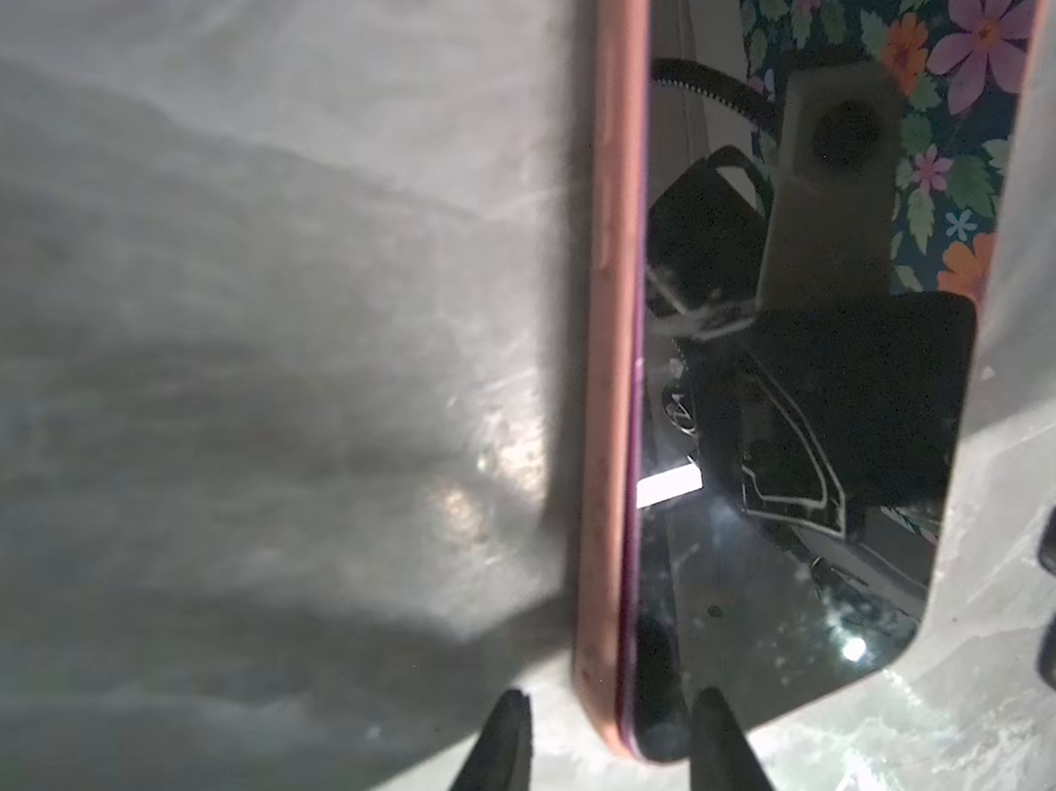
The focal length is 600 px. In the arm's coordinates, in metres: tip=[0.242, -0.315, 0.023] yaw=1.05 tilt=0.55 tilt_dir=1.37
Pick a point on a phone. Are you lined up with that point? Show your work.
Phone: at (770, 468)
Spot straight below the gripper: (602, 713)
Error right in the picture ≈ 0.034 m
Error up in the picture ≈ 0.032 m
Picture right, in the arm's axes = (cos(yaw), sin(yaw)) = (cos(1.05), sin(1.05)) = (0.498, 0.867)
Picture up, in the arm's axes = (-sin(yaw), cos(yaw)) = (-0.867, 0.498)
Move = error right * picture right + error up * picture up = 0.034 * (0.498, 0.867) + 0.032 * (-0.867, 0.498) = (-0.011, 0.045) m
Target = tip + move = (0.242, -0.315) + (-0.011, 0.045) = (0.231, -0.270) m
Distance to move = sqrt((-0.011)^2 + 0.045^2) = 0.046 m
Lined up (within 0.02 m)? 0.046 >= 0.02, so no
